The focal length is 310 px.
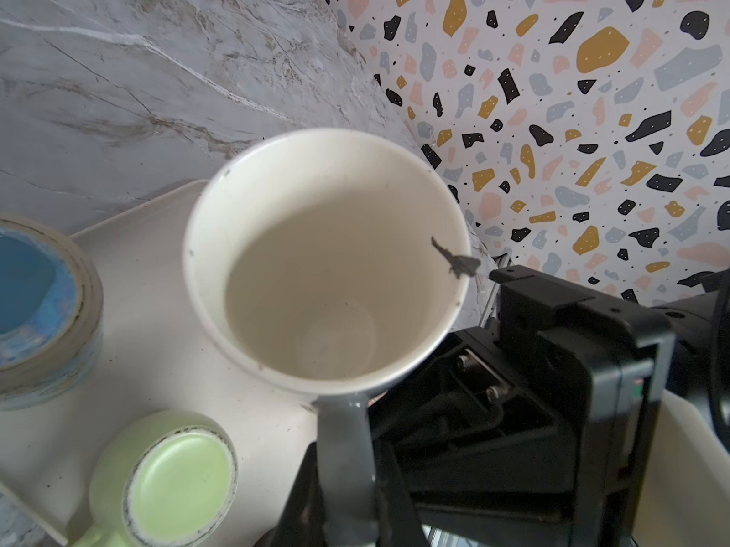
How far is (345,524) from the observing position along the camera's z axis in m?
0.061

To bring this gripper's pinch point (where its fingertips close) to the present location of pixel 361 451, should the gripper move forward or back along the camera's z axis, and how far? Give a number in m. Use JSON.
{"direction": "back", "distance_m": 0.017}

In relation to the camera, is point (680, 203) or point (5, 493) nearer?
point (5, 493)

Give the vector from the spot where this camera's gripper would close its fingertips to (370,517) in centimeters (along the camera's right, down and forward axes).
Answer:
(0.5, -0.7, -2.8)

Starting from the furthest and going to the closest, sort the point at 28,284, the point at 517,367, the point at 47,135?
1. the point at 47,135
2. the point at 28,284
3. the point at 517,367

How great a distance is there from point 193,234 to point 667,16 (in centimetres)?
73.6

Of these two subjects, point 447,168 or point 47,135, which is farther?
point 447,168

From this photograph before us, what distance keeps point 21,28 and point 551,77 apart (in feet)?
2.392

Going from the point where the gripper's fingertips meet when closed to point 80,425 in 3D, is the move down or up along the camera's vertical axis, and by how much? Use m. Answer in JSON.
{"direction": "down", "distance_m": 0.050}

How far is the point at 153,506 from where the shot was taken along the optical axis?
152mm

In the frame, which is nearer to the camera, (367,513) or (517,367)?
(367,513)

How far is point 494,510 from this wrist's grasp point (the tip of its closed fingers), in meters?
0.050

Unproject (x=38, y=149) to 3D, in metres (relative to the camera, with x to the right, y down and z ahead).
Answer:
(-0.280, -0.100, 0.259)

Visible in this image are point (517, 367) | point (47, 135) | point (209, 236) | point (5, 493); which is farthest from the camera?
point (47, 135)

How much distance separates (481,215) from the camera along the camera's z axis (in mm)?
765

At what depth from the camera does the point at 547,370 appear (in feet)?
0.320

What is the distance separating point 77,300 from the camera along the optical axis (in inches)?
6.05

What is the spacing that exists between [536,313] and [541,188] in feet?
2.221

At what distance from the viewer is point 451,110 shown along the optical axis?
686mm

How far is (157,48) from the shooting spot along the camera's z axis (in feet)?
1.187

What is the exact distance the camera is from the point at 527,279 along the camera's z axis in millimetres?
125

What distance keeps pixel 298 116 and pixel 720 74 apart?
0.641m

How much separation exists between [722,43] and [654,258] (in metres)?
0.337

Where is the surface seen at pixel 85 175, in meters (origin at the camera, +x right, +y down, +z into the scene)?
(-0.253, -0.082, 0.274)

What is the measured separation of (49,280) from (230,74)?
366 mm

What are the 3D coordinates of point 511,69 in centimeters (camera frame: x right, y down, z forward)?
(27.3, -35.8, 60.8)

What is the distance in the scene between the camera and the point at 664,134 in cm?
55.9
